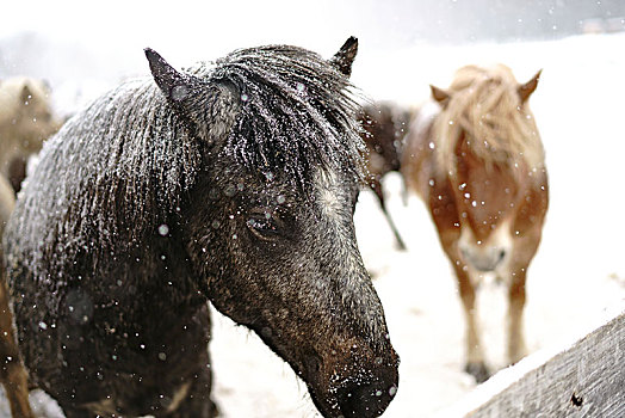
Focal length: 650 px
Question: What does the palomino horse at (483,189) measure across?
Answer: Approx. 59.6 centimeters.

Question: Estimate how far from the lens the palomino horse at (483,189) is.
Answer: Approx. 280.5 centimeters.

